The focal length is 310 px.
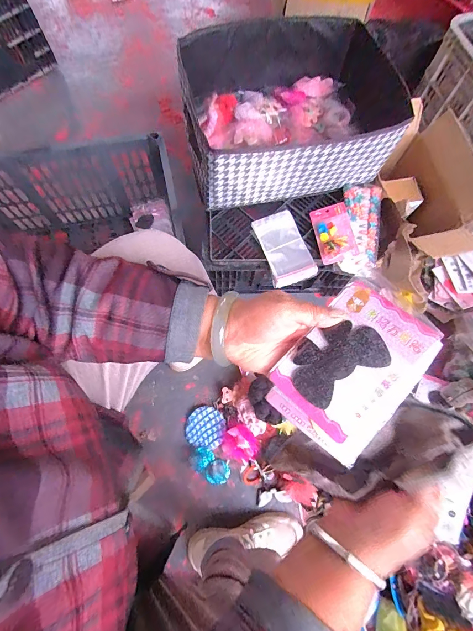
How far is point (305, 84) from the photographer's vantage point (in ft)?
2.433

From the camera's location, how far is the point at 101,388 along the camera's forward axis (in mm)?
386

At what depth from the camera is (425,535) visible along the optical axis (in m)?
0.250

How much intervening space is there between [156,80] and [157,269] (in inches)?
42.77

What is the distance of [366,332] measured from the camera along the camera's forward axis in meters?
0.277

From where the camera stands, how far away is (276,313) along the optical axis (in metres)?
0.268

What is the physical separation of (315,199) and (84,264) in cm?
62.4

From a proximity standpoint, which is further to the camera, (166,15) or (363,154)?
(166,15)

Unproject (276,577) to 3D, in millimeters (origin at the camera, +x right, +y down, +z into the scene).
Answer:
(34, 221, 260)

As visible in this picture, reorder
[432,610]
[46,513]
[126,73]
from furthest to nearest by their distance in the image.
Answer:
[126,73] → [432,610] → [46,513]

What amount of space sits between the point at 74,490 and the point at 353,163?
70.9 cm

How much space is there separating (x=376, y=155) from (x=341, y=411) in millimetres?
591

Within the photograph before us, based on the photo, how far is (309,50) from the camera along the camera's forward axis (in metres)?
0.701

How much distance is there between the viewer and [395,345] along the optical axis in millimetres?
266

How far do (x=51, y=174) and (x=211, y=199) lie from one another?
38.3 cm

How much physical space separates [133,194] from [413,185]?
2.458 ft

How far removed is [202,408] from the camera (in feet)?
2.487

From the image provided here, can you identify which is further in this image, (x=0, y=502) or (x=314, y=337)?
(x=314, y=337)

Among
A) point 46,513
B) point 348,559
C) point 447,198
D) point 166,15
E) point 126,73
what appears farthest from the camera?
point 166,15

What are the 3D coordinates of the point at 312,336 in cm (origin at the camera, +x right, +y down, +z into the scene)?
(7.1, 1.9, 29.0)

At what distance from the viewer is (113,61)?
113.4 cm

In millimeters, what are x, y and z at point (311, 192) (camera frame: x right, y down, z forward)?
(175, -288, 720)
